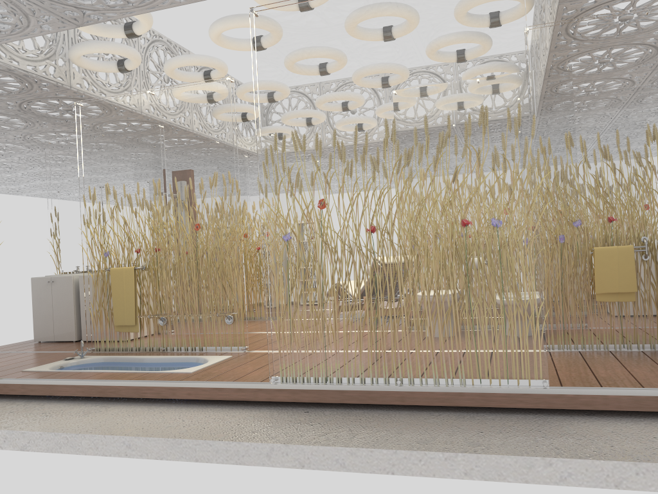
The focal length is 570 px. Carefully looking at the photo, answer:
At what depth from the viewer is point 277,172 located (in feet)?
12.8

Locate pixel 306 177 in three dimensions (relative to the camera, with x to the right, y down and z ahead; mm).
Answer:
(-153, -464, 3830)

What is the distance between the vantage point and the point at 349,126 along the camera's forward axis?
374 centimetres

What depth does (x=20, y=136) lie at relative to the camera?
8.09 m

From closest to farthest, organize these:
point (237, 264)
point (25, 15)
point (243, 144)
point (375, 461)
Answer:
point (375, 461)
point (25, 15)
point (237, 264)
point (243, 144)

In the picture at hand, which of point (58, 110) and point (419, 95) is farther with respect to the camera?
point (58, 110)

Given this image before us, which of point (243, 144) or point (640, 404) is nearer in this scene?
point (640, 404)

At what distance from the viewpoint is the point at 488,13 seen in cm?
347

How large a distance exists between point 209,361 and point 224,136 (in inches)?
82.5

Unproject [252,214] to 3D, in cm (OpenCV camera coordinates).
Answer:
(-109, -46, 806)

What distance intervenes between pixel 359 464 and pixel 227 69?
15.9ft

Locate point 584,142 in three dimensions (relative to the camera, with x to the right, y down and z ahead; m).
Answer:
(2.00, -0.82, 4.45)

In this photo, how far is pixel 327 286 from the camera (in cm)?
379

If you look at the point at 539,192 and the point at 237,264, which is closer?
the point at 539,192

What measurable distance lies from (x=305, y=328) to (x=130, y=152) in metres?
3.03

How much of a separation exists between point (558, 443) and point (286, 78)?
2.77 m

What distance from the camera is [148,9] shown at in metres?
4.31

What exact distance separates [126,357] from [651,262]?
15.1 ft

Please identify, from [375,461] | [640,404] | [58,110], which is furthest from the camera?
[58,110]

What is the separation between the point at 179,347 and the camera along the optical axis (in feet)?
18.3

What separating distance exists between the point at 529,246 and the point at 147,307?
382 centimetres

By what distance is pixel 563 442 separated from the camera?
2.93 m

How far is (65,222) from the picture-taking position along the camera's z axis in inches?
295
